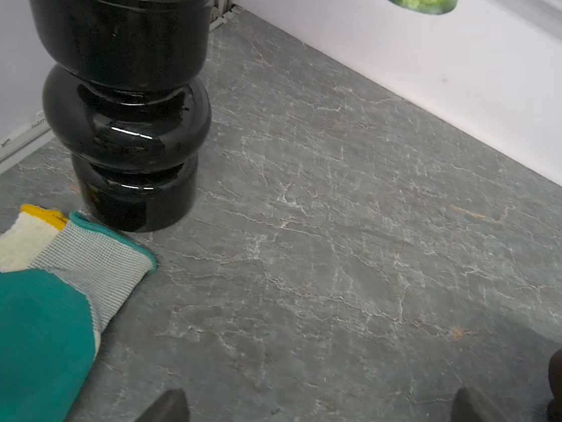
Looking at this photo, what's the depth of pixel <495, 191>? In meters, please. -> Roughly 0.470 m from the viewpoint.
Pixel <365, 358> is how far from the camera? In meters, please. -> About 0.276 m from the camera.
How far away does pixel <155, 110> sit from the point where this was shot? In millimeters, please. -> Somewhere near 229 mm.
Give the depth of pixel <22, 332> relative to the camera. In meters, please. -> It's 0.217 m away.
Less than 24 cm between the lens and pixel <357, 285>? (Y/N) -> N
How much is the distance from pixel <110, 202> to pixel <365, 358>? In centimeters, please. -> About 23.3 cm, straight-line.
